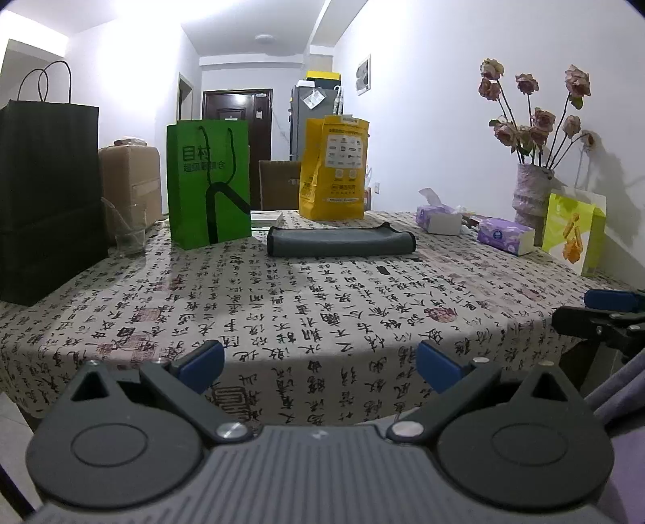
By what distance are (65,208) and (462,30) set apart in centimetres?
166.9

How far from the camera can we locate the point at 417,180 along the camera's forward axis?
1683mm

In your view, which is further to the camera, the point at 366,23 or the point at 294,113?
the point at 294,113

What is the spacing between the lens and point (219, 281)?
0.45 meters

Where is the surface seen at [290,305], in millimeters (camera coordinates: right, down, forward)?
(-39, 48, 388)

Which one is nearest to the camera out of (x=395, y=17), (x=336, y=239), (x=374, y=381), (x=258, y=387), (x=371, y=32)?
(x=258, y=387)

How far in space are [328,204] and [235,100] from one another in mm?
4668

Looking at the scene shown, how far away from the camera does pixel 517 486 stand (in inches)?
1.36

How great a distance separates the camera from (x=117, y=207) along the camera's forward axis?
0.55m

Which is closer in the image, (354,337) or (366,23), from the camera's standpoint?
(354,337)

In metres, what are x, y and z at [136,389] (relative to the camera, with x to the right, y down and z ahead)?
(-0.058, 0.038, 0.076)

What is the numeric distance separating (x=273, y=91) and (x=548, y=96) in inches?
185.88

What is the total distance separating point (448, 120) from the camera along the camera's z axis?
1.29 metres

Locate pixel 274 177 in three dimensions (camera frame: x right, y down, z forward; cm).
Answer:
(-24.3, -47.7, 152.1)

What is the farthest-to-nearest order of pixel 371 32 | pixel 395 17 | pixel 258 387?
1. pixel 371 32
2. pixel 395 17
3. pixel 258 387

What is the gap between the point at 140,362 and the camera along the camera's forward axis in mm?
253

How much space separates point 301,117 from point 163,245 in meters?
3.10

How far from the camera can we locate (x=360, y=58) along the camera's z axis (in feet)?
7.87

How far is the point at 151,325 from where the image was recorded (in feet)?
1.04

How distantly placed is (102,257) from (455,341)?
2.163 feet

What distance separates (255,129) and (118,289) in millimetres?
4884

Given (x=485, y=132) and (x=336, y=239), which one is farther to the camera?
(x=485, y=132)

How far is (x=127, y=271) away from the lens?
46.9 cm
